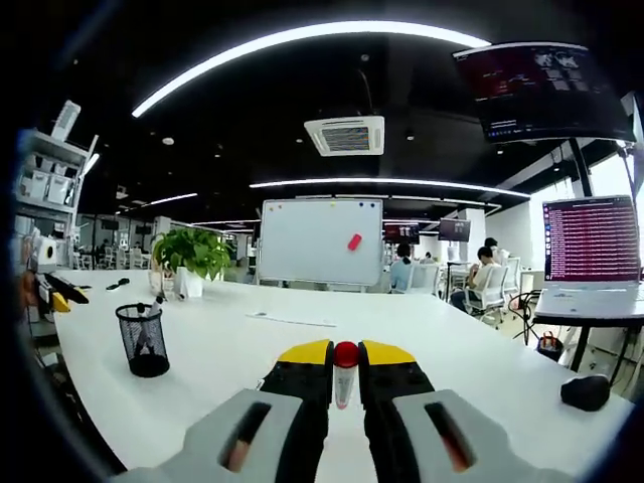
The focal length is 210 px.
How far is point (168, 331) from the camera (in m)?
0.349
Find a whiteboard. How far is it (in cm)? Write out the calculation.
Position in the image: (320, 242)
Edge pixels: (258, 239), (383, 246)
Size in the image = √((383 − 258)² + (246 − 239)²) = 125 px
Physical size ≈ 92.6 cm
Depth = focal length × physical size ÷ size in the image = 210 × 92.6 ÷ 125 = 155.6 cm
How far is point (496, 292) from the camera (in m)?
2.372
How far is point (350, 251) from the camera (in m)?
1.450
